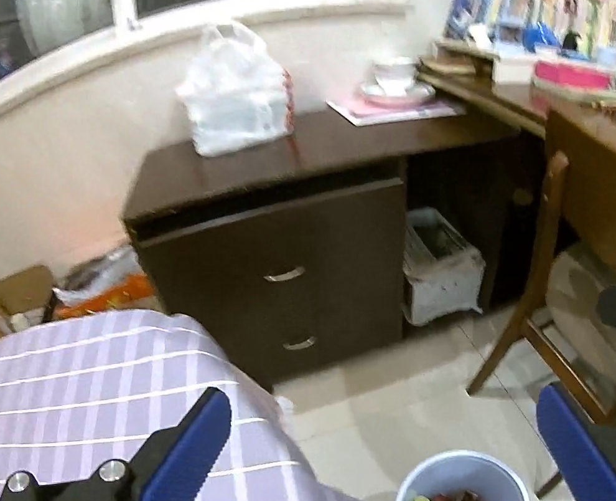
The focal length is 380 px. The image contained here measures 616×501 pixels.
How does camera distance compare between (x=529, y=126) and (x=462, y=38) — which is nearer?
(x=529, y=126)

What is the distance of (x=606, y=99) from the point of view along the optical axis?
0.671m

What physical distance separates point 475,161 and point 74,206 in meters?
1.210

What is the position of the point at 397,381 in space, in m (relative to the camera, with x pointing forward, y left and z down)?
(1.045, -0.252, 0.380)

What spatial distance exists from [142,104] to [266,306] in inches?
26.02

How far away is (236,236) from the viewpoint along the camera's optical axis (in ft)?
2.476

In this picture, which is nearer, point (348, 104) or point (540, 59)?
point (540, 59)

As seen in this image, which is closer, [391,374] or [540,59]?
[540,59]

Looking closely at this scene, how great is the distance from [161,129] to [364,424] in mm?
998

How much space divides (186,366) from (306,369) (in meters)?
0.813

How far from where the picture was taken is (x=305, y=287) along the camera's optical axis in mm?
884

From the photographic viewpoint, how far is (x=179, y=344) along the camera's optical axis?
327 mm

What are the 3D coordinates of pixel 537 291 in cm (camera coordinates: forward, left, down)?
(68.7, -47.0, 8.1)

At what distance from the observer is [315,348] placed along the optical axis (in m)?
1.026

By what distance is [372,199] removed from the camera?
77.6 centimetres

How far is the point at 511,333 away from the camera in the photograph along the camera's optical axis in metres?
0.788

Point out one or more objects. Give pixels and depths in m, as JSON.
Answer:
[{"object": "white plastic bag", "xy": [233, 96], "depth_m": 0.808}, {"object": "dark drawer cabinet", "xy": [286, 252], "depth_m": 0.809}, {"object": "pale blue bin", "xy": [511, 495], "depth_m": 0.534}, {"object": "checked-cloth table", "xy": [99, 427], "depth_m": 0.263}]

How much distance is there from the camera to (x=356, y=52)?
101.5cm
